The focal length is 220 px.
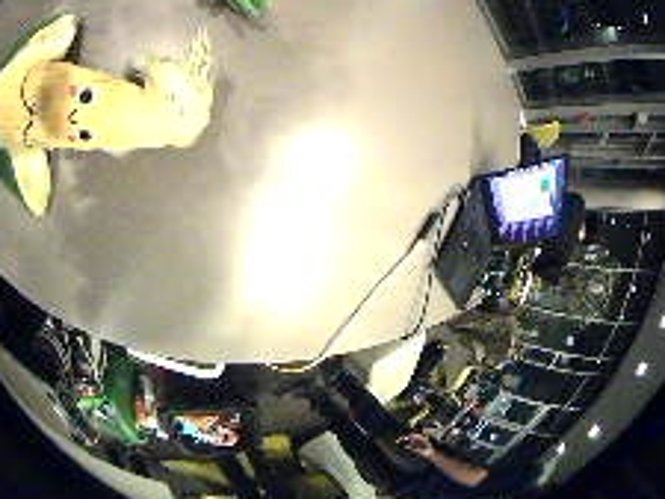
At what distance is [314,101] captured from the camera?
19.6cm

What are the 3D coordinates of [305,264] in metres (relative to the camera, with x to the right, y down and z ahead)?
(-0.030, 0.018, 0.270)

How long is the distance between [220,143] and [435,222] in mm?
362

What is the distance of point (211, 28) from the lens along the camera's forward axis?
0.359ft

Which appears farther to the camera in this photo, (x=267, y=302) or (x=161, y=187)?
(x=267, y=302)

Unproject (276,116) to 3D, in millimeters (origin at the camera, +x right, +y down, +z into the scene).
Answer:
(-56, -122, 181)

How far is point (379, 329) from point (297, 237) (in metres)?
0.264

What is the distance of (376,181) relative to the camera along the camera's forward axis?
28.9 centimetres

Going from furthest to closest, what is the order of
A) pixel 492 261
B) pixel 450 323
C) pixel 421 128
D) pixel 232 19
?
pixel 450 323, pixel 492 261, pixel 421 128, pixel 232 19

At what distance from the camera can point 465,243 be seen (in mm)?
508

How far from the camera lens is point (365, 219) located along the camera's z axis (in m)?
0.299

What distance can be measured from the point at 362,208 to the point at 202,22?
27.7cm

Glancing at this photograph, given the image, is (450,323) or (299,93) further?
(450,323)

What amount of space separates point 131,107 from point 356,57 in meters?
0.249

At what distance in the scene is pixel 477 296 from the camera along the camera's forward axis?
80.1cm

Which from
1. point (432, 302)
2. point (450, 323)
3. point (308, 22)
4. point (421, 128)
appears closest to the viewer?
point (308, 22)

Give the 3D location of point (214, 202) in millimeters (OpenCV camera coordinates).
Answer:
(-106, -35, 184)

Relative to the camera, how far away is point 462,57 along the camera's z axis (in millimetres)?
329

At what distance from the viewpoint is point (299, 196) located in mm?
231

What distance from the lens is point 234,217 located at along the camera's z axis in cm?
20.1

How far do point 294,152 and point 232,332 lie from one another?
211mm

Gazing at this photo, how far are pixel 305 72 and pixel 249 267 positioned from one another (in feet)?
0.700

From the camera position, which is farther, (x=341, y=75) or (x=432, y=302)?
(x=432, y=302)
